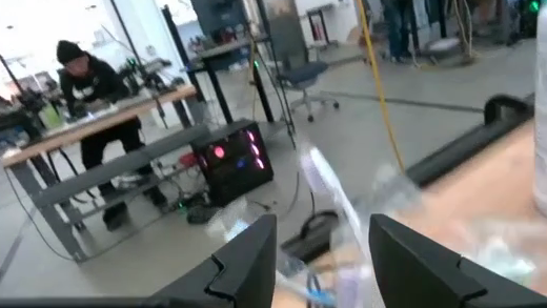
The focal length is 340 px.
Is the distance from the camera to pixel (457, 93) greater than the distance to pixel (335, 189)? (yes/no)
yes
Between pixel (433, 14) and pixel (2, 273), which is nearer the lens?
pixel (2, 273)
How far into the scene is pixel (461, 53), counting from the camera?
4.07 metres
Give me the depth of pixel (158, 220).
2.57 metres
